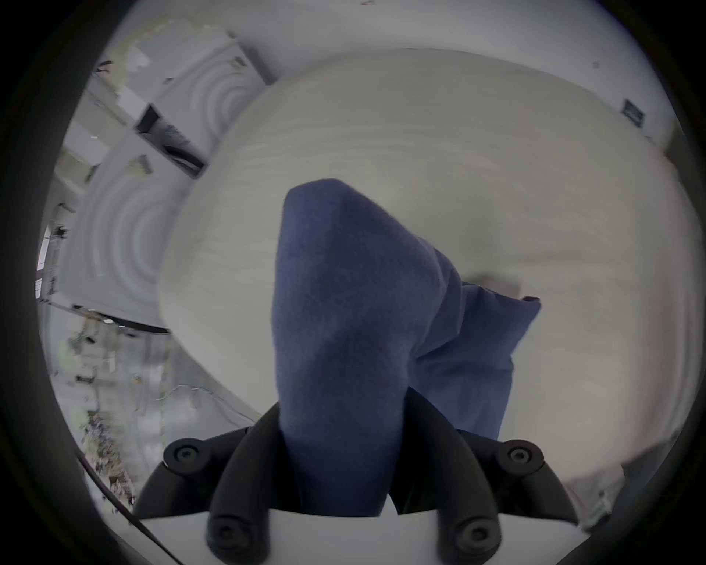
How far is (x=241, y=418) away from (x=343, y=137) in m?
1.182

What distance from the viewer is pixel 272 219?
12.02 inches

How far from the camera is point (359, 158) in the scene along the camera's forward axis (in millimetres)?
279

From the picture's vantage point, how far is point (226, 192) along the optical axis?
0.397 meters

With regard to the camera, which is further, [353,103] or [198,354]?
[353,103]

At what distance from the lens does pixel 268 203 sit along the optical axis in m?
0.320

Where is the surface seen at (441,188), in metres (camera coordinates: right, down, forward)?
(0.106, -0.116, 0.224)

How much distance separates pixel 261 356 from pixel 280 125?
52.8 centimetres

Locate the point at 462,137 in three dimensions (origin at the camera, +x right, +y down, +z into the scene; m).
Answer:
(0.161, -0.217, 0.233)

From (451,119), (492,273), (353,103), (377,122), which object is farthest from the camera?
(353,103)

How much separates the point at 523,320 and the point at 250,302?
0.337 meters

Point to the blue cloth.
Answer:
(342, 305)

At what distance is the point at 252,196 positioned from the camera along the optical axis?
0.346m

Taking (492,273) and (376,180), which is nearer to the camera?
(492,273)

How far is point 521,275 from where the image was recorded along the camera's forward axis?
0.169 m

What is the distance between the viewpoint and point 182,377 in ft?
3.356

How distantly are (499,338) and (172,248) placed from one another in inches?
29.58

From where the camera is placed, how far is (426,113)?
0.268 metres
